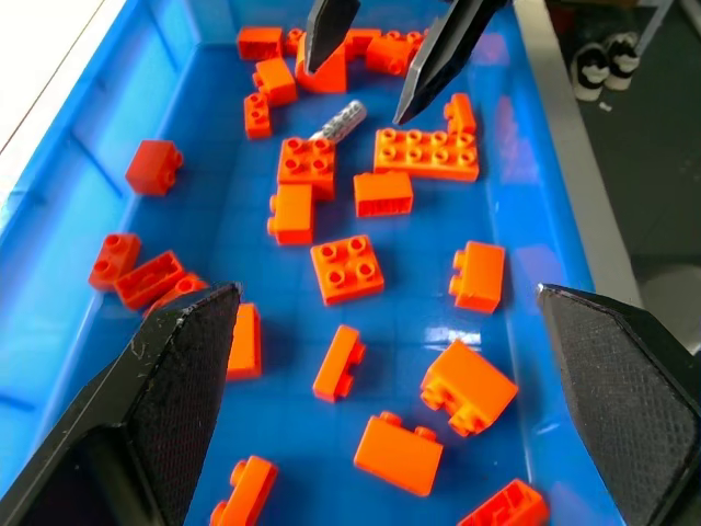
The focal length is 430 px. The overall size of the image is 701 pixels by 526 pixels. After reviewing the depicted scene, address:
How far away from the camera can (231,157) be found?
25.3 centimetres

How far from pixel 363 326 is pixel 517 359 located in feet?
0.227

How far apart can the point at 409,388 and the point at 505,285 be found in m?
0.068

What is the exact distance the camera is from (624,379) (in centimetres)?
6.8

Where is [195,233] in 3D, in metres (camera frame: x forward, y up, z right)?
(0.224, 0.016, -0.080)

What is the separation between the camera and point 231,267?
21.4 centimetres

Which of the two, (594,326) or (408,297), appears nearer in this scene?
(594,326)

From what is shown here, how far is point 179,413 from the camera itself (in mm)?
67

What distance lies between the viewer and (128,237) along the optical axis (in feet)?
0.697

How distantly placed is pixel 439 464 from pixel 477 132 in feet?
0.618

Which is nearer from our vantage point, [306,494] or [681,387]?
[681,387]

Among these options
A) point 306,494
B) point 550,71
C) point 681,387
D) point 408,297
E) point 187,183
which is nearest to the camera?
point 681,387

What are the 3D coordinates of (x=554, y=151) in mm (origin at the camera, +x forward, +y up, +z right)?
(186, 49, 89)

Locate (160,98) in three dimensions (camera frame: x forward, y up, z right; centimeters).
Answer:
(26.5, 10.3, -11.7)

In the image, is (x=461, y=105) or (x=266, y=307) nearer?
(x=266, y=307)

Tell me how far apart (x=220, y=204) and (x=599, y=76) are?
1414 mm

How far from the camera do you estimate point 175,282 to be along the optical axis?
198 mm

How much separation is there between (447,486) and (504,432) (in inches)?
1.26

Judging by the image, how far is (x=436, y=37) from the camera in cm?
19.4

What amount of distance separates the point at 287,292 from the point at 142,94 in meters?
0.149

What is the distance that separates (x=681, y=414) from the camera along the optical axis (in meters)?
0.057

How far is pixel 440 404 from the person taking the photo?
0.174 metres

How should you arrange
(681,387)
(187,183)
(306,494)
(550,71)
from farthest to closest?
1. (550,71)
2. (187,183)
3. (306,494)
4. (681,387)
